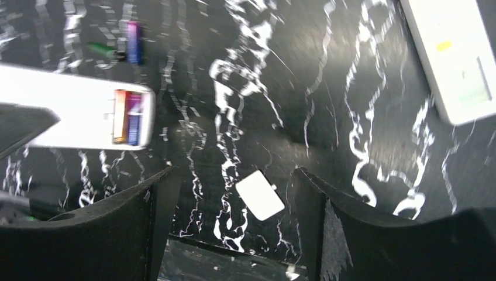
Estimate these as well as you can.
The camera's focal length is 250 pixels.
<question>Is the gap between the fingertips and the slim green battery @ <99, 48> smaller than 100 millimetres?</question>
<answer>no</answer>
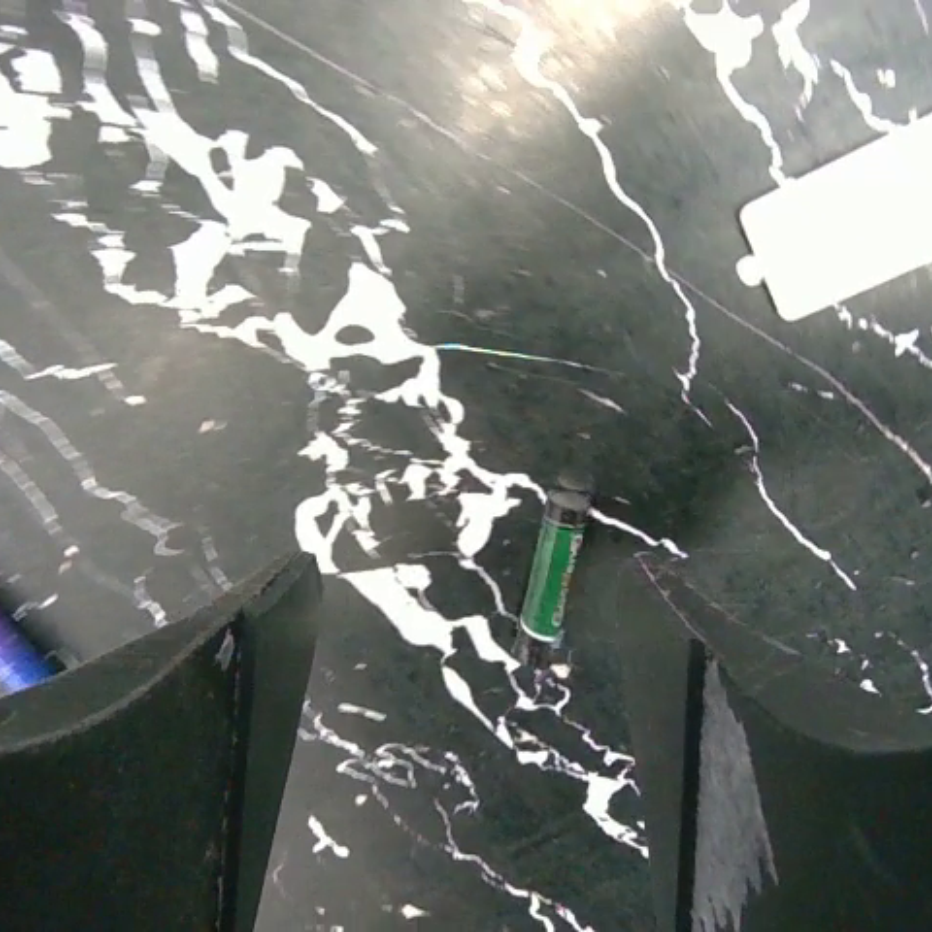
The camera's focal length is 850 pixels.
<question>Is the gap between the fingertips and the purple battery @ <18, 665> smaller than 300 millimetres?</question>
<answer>yes</answer>
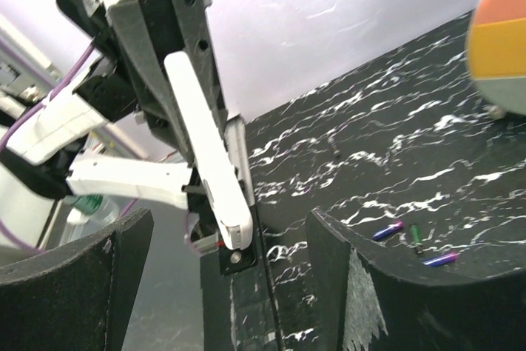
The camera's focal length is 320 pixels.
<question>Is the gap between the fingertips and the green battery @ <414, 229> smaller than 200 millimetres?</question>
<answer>no</answer>
